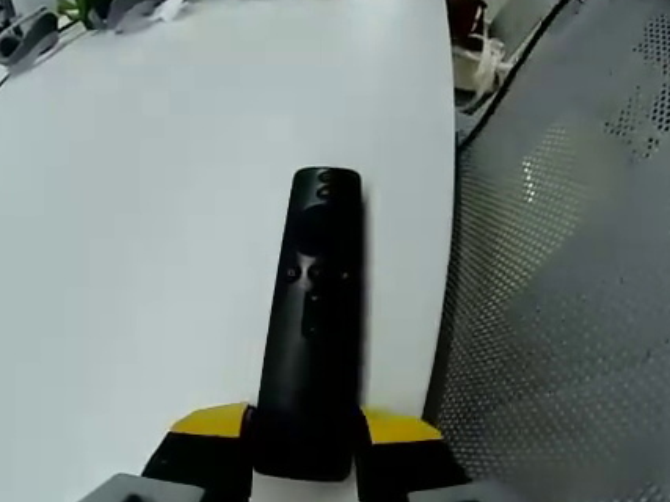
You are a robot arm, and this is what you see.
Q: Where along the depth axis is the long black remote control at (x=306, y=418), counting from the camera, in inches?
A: I'd estimate 3.9 inches.
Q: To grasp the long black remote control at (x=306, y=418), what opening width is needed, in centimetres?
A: Around 3.5 centimetres, I'd say.
